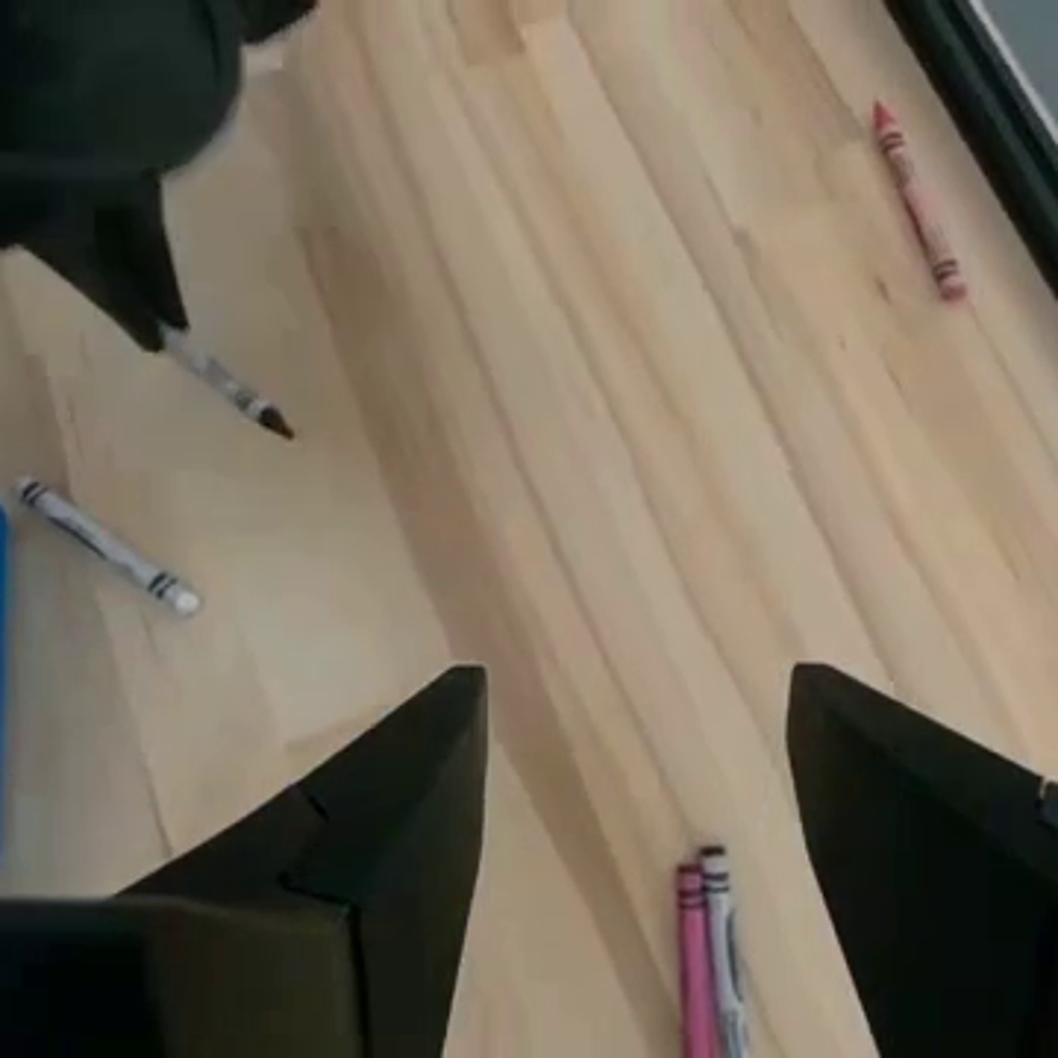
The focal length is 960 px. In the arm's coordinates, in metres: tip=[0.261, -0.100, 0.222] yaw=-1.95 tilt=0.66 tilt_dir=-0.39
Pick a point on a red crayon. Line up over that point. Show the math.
Red crayon: pixel (915, 201)
Spot straight below the gripper: (579, 788)
Offset right in the picture: about 0.138 m
Offset up in the picture: about 0.230 m
Picture right, in the arm's axes = (cos(yaw), sin(yaw)) = (cos(-1.95), sin(-1.95)) = (-0.370, -0.929)
Picture up, in the arm's axes = (-sin(yaw), cos(yaw)) = (0.929, -0.370)
Move = offset right * picture right + offset up * picture up = 0.138 * (-0.370, -0.929) + 0.230 * (0.929, -0.370) = (0.163, -0.213) m
Goal = tip + move = (0.261, -0.100) + (0.163, -0.213) = (0.424, -0.313) m
Length of the move = sqrt(0.163^2 + (-0.213)^2) = 0.268 m
Lined up before the move (within 0.02 m)? 0.268 >= 0.02, so no
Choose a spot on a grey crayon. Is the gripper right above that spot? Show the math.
Grey crayon: pixel (724, 947)
Spot straight below the gripper: (579, 788)
Offset right in the picture: about 0.046 m
Offset up in the picture: about -0.051 m
Picture right, in the arm's axes = (cos(yaw), sin(yaw)) = (cos(-1.95), sin(-1.95)) = (-0.370, -0.929)
Picture up, in the arm's axes = (-sin(yaw), cos(yaw)) = (0.929, -0.370)
Move = offset right * picture right + offset up * picture up = 0.046 * (-0.370, -0.929) + (-0.051) * (0.929, -0.370) = (-0.064, -0.024) m
Goal = tip + move = (0.261, -0.100) + (-0.064, -0.024) = (0.197, -0.124) m
Length of the move = sqrt((-0.064)^2 + (-0.024)^2) = 0.068 m
Lined up (within 0.02 m)? 0.068 >= 0.02, so no
